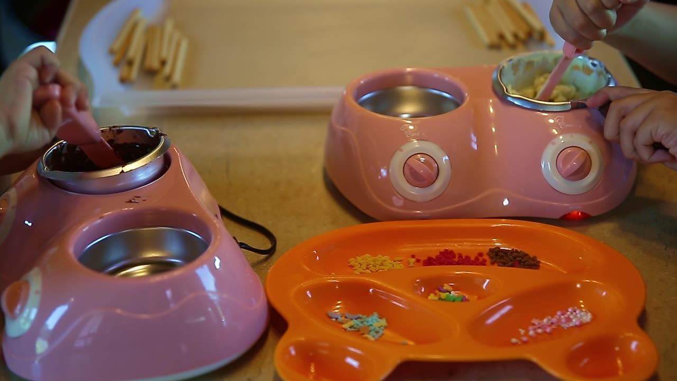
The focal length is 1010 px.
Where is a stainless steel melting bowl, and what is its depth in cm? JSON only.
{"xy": [114, 174], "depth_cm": 70.6}
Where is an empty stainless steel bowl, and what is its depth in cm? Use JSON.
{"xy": [143, 251], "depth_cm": 69.3}
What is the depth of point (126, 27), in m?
1.12
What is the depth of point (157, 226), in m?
0.70
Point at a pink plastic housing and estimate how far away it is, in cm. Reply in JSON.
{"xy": [470, 152], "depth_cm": 78.5}
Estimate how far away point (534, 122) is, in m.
0.79
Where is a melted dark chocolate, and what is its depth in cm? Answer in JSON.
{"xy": [86, 164], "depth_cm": 75.4}
